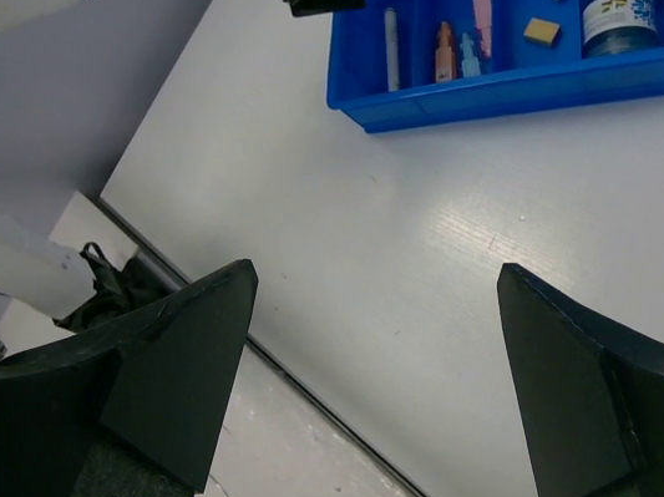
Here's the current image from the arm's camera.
Find: distance between gripper tips and the tan eraser at (541, 31). Answer in millimeters. No need to be exact. Tell me briefly.
The gap from the gripper tips to the tan eraser at (541, 31) is around 447 millimeters.
